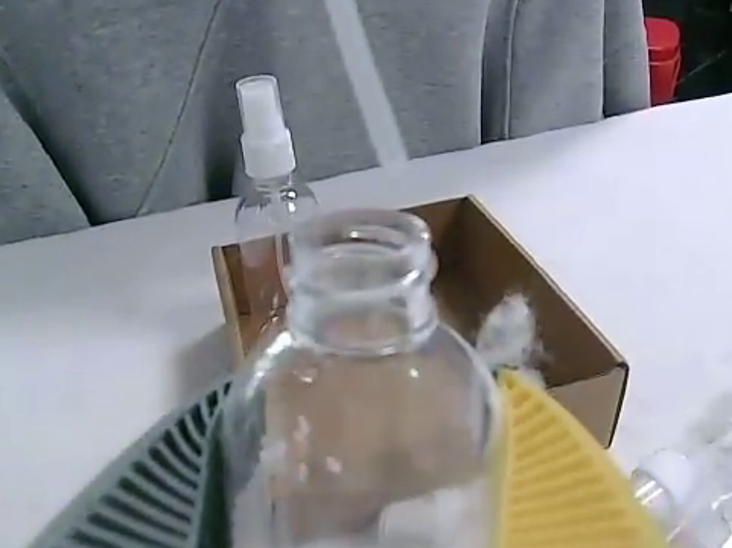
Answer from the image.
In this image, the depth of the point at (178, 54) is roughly 45.9 centimeters.
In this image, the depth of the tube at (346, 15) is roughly 47.3 centimeters.
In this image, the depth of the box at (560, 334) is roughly 32.4 centimeters.
